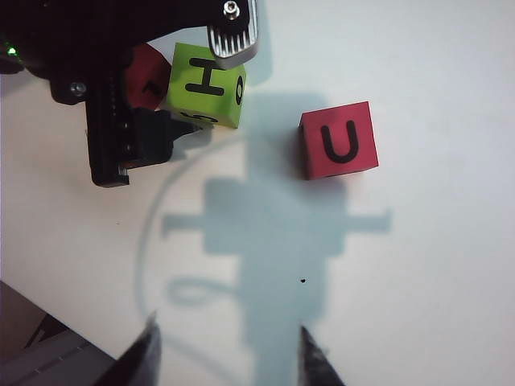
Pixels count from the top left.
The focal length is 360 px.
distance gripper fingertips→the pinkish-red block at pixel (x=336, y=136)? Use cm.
20.9
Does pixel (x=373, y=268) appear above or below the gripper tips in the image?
above
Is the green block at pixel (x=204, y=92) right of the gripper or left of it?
left
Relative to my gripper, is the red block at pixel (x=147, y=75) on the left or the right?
left
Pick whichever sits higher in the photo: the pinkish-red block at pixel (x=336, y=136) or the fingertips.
the pinkish-red block at pixel (x=336, y=136)
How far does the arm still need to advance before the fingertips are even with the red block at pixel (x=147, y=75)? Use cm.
23.0
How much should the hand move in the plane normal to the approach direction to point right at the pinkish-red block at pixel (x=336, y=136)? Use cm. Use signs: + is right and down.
6.2, 2.8
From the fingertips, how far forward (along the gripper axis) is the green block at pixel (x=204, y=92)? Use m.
0.221
